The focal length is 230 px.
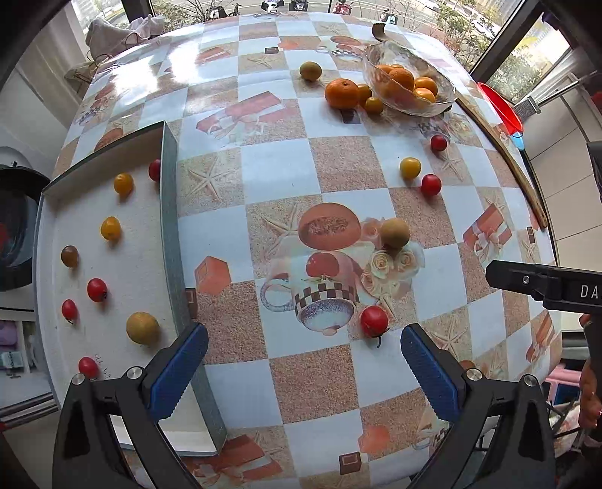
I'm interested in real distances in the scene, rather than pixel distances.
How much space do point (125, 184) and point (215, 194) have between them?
0.321 feet

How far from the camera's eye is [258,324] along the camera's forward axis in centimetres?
17.3

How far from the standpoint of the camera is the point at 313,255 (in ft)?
0.610

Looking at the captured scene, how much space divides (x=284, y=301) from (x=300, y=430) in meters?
0.115

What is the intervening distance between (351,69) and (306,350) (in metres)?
0.343

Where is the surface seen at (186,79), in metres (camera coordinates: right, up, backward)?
(-0.159, 0.241, -0.216)

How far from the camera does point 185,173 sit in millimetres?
191

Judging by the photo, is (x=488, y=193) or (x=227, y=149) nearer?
(x=227, y=149)

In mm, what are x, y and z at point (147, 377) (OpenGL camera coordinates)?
(-55, -43, -60)

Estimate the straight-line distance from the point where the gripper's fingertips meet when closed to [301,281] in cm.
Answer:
5.3

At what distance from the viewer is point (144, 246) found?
0.562ft

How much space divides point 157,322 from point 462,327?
0.278 m

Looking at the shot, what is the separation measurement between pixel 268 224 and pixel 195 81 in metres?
0.234

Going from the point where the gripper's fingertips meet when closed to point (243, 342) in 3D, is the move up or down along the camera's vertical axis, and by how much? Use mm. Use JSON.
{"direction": "down", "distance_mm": 32}

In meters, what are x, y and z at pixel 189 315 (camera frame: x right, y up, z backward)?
(-0.091, -0.046, -0.165)

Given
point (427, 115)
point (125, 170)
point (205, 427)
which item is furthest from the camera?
point (427, 115)

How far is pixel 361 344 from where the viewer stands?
17.5 cm

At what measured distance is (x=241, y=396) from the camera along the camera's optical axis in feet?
0.524

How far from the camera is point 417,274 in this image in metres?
0.190

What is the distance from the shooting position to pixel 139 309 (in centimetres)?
16.0

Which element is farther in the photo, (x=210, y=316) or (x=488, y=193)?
(x=488, y=193)

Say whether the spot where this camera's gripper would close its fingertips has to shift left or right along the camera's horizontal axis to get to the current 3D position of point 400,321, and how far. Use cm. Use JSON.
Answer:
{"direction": "right", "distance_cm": 8.3}

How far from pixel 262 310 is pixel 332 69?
30.7 centimetres

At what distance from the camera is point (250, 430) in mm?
153

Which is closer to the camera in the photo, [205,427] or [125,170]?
[205,427]

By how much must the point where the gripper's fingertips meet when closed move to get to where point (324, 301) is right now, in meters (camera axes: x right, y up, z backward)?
(0.017, 0.000, -0.049)

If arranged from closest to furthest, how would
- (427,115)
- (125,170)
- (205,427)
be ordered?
(205,427) → (125,170) → (427,115)
